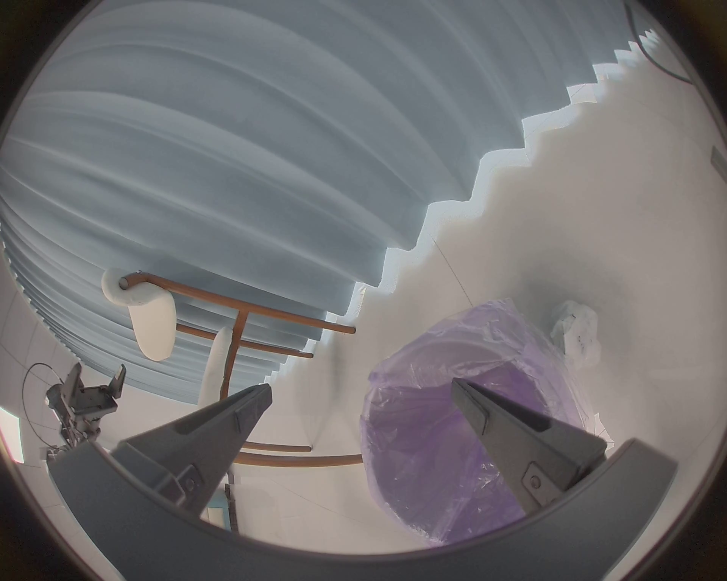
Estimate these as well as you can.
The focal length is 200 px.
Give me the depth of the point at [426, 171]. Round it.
About 0.41m

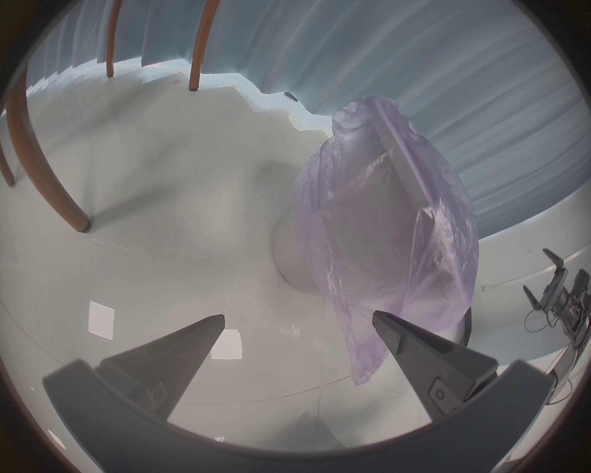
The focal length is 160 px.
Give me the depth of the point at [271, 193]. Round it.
About 0.31m

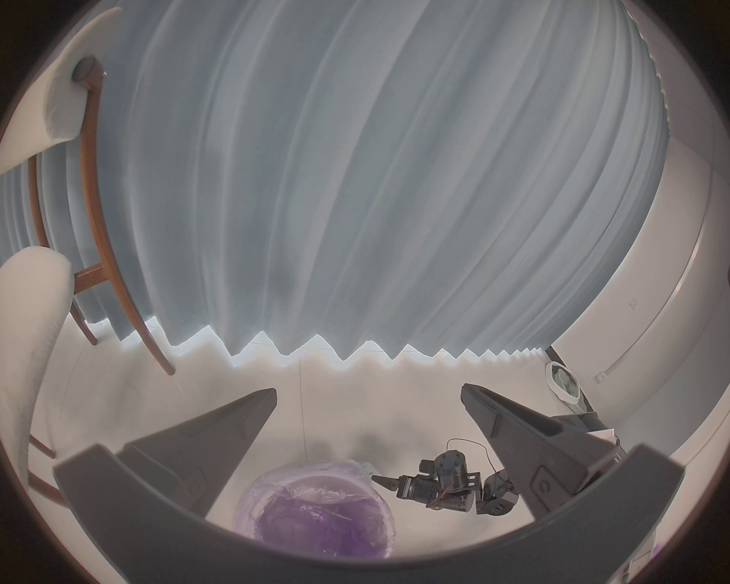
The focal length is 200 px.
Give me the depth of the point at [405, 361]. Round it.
About 0.83m

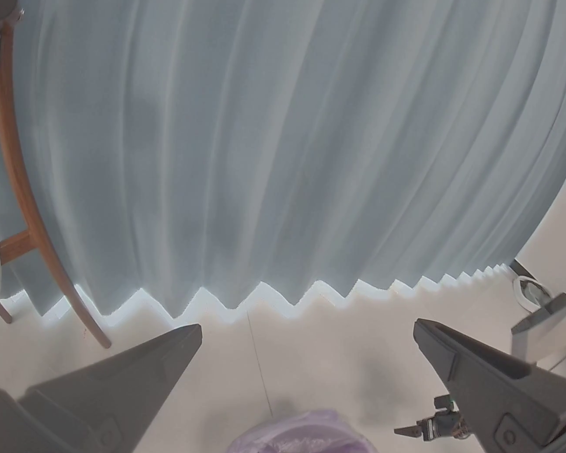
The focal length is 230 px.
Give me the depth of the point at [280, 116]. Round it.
About 0.34m

